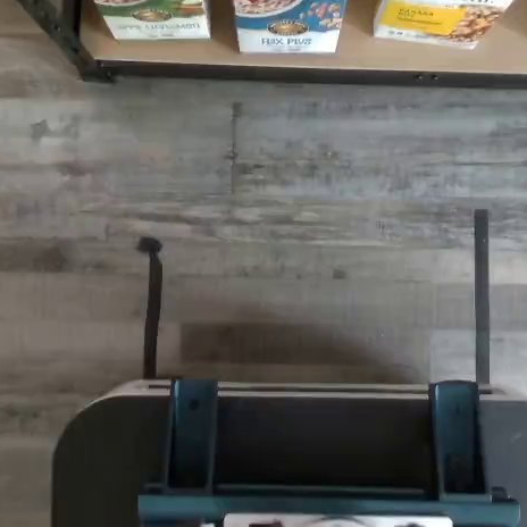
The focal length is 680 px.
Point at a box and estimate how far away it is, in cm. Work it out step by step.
Pixel: (451, 15)
Edges: (376, 15), (500, 15)
Apparent size = 500 - 376 = 124 px
Physical size ≈ 14.2 cm
Depth = focal length × physical size / apparent size = 680 × 14.2 / 124 = 77.9 cm
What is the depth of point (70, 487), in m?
0.65
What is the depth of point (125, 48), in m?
0.90
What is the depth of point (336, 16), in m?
0.79
